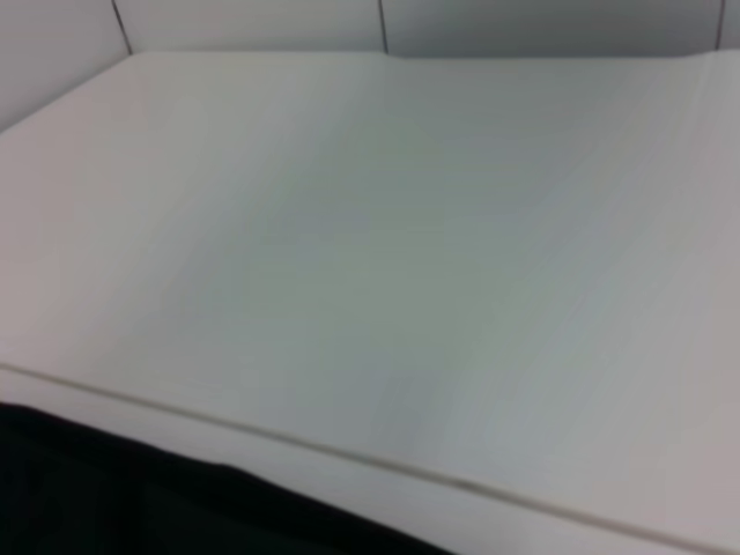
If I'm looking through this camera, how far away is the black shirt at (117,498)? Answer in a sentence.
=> The black shirt at (117,498) appears at a camera distance of 38.7 cm.
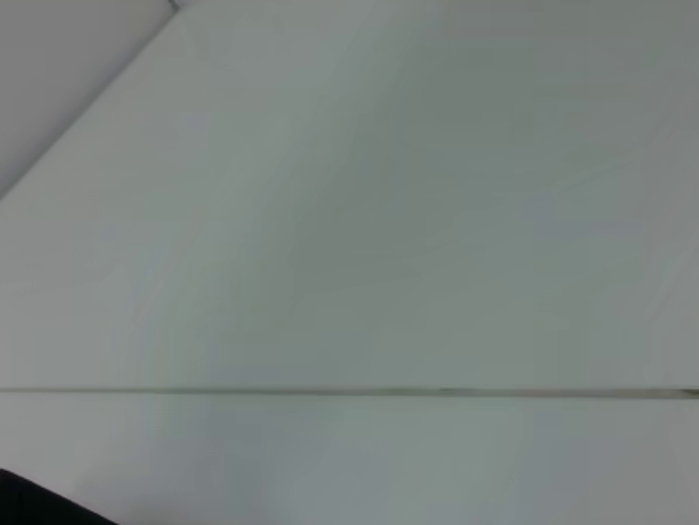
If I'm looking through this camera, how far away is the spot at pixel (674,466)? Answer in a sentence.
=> The spot at pixel (674,466) appears at a camera distance of 38.1 cm.
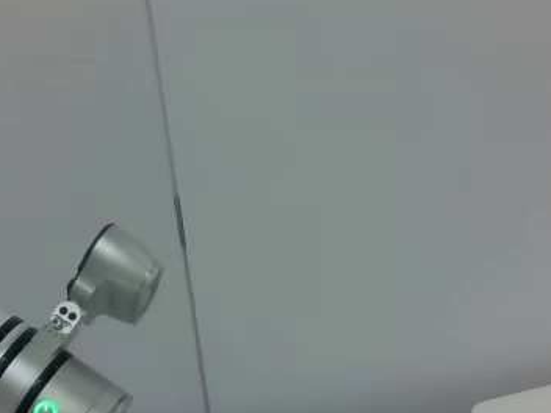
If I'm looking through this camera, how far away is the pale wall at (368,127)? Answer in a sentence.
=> The pale wall at (368,127) appears at a camera distance of 83.5 cm.
